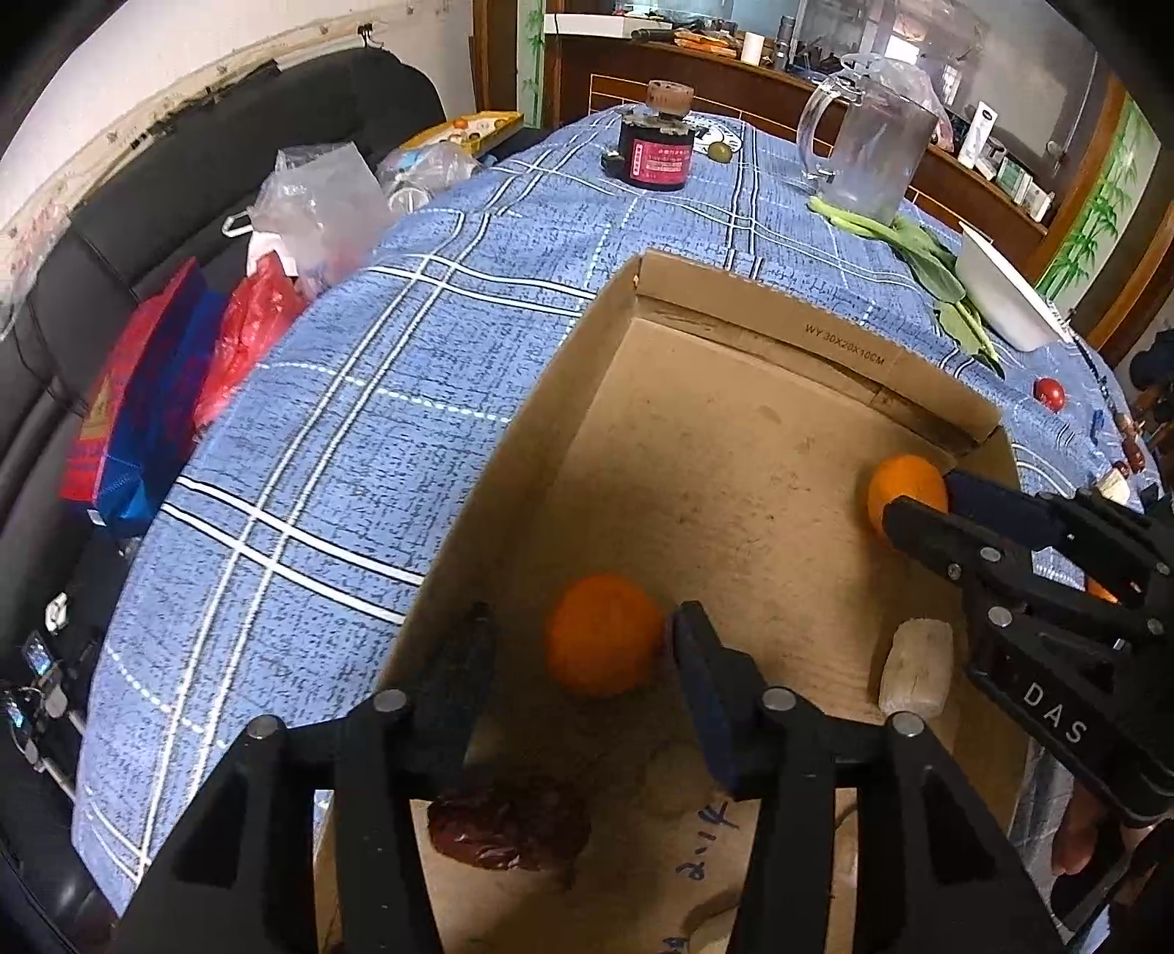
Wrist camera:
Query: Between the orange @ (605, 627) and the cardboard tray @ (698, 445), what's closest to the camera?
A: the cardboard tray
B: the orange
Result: B
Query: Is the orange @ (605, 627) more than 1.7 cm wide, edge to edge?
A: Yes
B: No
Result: A
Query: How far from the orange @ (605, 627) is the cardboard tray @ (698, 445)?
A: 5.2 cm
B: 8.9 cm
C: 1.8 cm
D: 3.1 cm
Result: B
